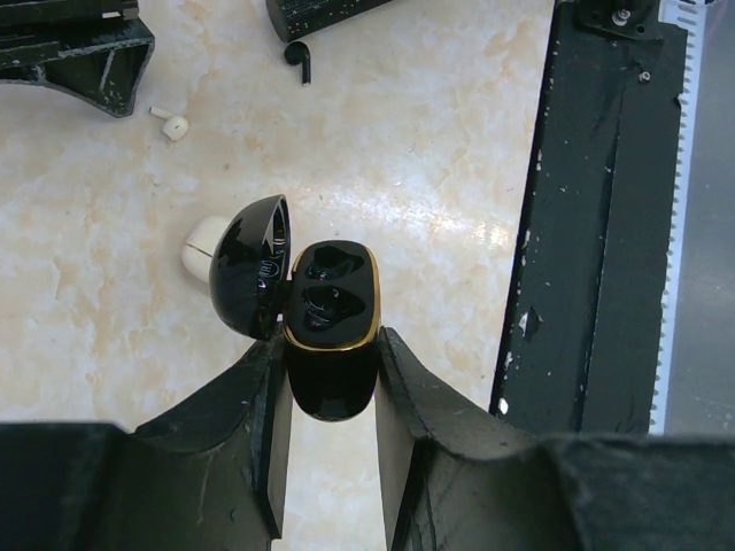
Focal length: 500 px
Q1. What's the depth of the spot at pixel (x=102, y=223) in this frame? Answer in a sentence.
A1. I'd estimate 0.324 meters.

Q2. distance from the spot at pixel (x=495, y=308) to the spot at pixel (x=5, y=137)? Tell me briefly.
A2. About 0.364 meters.

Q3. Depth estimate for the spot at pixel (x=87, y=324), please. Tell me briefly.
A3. Close to 0.312 meters.

